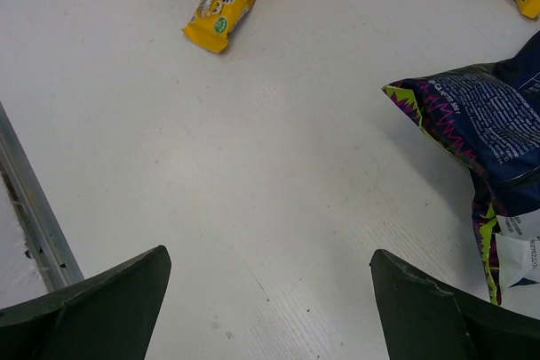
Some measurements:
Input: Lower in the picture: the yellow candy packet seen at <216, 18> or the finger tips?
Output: The finger tips
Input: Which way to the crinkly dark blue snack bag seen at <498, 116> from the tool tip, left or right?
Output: Right
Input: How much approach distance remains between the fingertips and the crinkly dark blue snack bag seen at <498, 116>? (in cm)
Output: Approx. 10.1 centimetres
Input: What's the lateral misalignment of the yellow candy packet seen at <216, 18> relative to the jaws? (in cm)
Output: Left by 6.5 centimetres
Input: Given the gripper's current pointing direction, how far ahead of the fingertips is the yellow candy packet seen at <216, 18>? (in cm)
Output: Approx. 29.4 centimetres
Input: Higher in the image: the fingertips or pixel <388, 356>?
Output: The fingertips
